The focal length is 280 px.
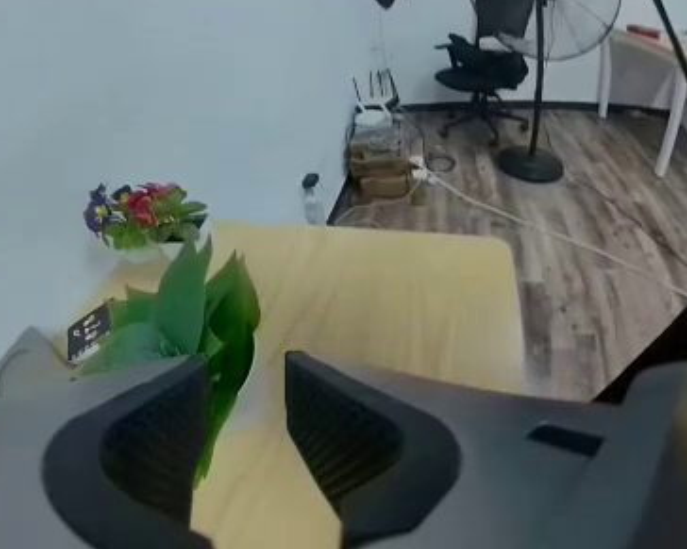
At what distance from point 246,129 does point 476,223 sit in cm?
118.6

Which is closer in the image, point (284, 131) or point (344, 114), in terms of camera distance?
point (284, 131)

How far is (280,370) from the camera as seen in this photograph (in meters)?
0.301

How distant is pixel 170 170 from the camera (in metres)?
0.507

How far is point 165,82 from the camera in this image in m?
0.430

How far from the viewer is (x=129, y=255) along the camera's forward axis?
1.266 ft

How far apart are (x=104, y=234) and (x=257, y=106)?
0.658 metres

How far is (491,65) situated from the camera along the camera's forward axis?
162.0 cm

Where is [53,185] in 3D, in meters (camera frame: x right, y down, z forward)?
(-0.444, -0.124, 0.277)

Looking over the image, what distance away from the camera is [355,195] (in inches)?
66.57

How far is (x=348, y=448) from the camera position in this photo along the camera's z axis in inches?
3.16

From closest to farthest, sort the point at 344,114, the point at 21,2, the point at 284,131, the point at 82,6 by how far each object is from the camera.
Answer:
1. the point at 21,2
2. the point at 82,6
3. the point at 284,131
4. the point at 344,114

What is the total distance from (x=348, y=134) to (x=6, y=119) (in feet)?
5.372

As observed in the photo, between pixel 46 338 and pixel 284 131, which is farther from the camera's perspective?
pixel 284 131

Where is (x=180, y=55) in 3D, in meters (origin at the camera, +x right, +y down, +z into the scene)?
(-0.342, -0.498, 0.447)

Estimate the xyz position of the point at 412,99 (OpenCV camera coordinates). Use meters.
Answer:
(0.675, -1.463, 2.240)

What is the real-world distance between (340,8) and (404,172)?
1.119m

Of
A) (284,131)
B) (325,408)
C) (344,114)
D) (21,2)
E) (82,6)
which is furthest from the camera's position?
(344,114)

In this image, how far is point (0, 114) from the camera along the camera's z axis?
0.163 m

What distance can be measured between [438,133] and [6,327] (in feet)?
8.158

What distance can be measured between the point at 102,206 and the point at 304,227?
32.7 cm

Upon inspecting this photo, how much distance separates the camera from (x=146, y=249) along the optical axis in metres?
0.369

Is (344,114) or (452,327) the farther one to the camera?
(344,114)
